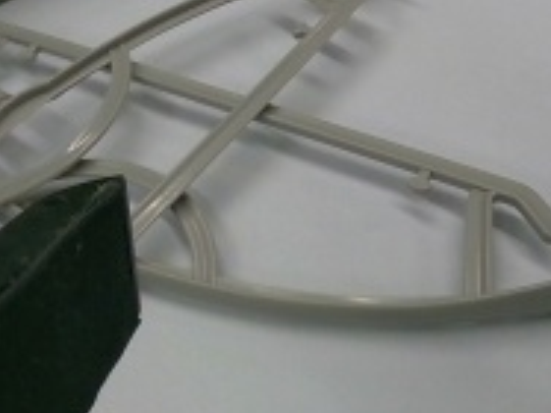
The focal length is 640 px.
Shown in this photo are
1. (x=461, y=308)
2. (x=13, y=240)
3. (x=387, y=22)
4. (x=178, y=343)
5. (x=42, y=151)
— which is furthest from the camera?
(x=387, y=22)

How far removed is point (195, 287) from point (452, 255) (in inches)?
3.91

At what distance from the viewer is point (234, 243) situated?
0.27m

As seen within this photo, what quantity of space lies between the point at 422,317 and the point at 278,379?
54 millimetres

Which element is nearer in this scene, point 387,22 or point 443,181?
point 443,181

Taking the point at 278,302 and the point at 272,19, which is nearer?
the point at 278,302

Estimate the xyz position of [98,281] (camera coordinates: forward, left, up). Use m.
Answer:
(0.087, 0.022, -0.009)

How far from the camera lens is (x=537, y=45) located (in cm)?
32.4

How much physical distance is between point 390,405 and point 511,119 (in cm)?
15.1

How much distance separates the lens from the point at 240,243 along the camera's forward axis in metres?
0.27

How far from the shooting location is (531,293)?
0.21 m

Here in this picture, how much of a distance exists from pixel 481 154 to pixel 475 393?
113 mm

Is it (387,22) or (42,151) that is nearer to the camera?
(42,151)

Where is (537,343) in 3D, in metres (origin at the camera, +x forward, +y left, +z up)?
(0.216, -0.091, -0.048)

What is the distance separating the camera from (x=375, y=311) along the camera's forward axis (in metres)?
0.23

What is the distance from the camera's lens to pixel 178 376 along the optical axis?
234 millimetres

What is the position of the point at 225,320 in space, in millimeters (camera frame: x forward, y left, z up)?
(246, 17, -42)

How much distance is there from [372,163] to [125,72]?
13.0 centimetres

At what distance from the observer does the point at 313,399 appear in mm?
219

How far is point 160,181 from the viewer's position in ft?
0.95

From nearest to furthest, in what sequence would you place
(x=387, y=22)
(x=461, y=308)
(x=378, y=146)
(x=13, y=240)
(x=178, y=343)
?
(x=13, y=240)
(x=461, y=308)
(x=178, y=343)
(x=378, y=146)
(x=387, y=22)

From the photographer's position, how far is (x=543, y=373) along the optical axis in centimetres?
20.9

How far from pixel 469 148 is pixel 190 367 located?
0.15m
